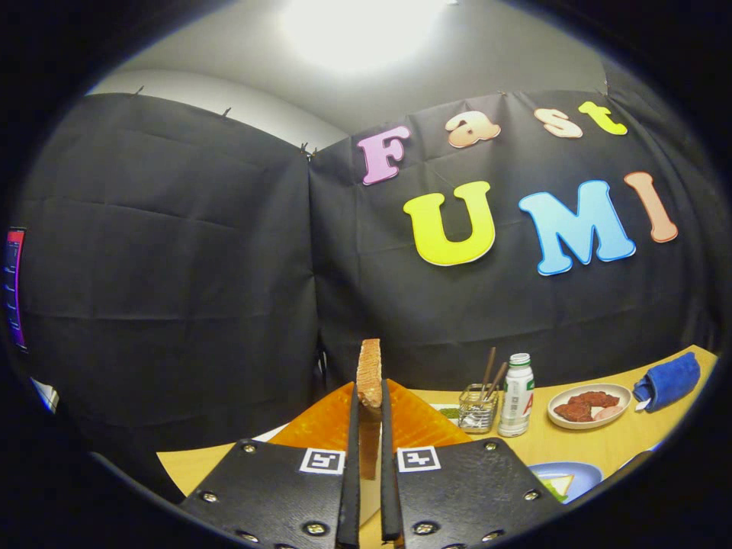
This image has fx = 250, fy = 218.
Prompt: What's the camera depth reading for the surface at (566,276), in cm?
Response: 52.9 cm

Prompt: Could you tell me how far apart the surface at (410,192) and the surface at (288,323) really are, in cm?
Response: 72.9 cm

Prompt: What's the camera's distance to the surface at (547,168), in cm?
Response: 57.5 cm

Prompt: What distance separates the surface at (259,291) from the camera, in cm?
Response: 80.0 cm

Prompt: In the actual world, the surface at (259,291) is how far from the surface at (547,168), in cm?
Response: 111.5 cm

Prompt: Work out how far the surface at (410,192) is from the camera's viewpoint. Report lengths in cm.
Response: 88.3 cm

Prompt: Tell me the distance from the camera to the surface at (286,448). Report lengths in cm.
Response: 6.1 cm

Prompt: Straight-line distance, the surface at (566,276) to the surface at (539,336), in cm?
Response: 21.4 cm

